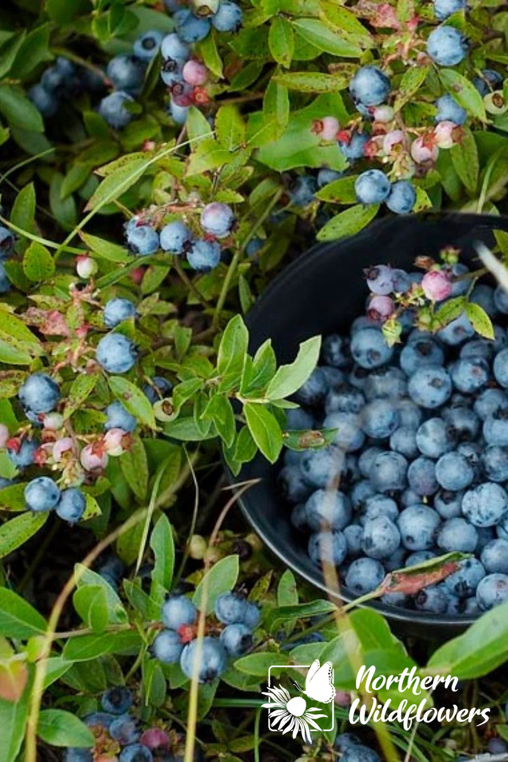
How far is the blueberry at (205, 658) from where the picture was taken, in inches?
17.1 in or so.
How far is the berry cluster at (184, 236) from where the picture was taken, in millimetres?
It's roughly 463 mm from the lens.
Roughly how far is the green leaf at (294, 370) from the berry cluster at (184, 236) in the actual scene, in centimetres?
They're about 4.6 cm apart.
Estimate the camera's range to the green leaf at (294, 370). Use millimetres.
Estimated at 449 mm.
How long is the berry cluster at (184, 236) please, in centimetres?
Estimated 2.7 cm.
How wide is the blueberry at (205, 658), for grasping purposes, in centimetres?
Approximately 1.1 cm.
